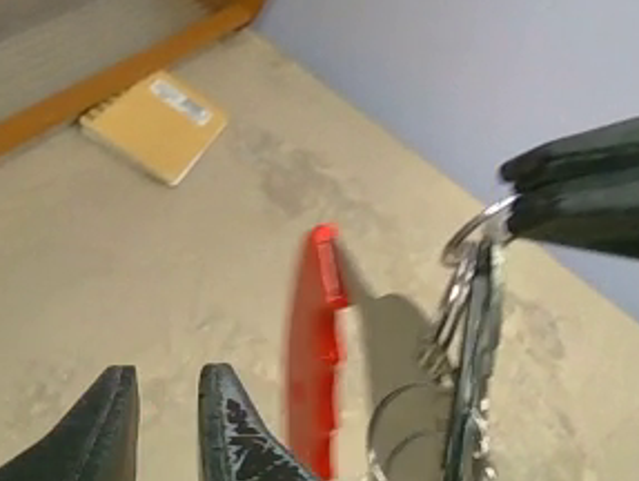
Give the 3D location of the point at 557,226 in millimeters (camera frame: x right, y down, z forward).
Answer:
(34, -2, 129)

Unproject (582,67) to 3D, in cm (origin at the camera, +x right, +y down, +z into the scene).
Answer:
(21.1, -14.0, 73.2)

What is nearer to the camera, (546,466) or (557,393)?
(546,466)

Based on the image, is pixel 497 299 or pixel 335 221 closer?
pixel 497 299

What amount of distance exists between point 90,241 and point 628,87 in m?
0.449

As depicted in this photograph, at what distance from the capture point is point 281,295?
58.8 centimetres

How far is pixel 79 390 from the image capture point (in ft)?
1.519

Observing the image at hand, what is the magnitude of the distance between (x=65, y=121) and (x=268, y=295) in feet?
0.618

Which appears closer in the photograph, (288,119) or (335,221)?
(335,221)

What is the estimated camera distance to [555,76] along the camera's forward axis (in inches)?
29.26

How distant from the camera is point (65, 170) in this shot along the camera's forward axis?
56.8 centimetres

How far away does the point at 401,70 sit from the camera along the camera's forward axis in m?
0.799

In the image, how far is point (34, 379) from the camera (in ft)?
1.488

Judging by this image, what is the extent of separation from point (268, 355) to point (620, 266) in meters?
0.394

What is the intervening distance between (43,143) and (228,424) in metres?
0.500

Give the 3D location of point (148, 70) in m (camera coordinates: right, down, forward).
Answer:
(-0.133, -0.131, 0.658)

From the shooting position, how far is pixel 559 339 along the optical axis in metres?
0.704

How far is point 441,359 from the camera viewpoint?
0.149 meters

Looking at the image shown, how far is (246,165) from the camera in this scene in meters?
0.661

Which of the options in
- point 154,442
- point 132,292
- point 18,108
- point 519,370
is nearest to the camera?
point 154,442

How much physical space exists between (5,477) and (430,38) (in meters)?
0.725

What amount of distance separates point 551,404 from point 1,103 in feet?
1.454

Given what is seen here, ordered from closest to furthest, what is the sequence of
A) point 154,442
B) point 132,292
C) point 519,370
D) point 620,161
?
point 620,161 → point 154,442 → point 132,292 → point 519,370
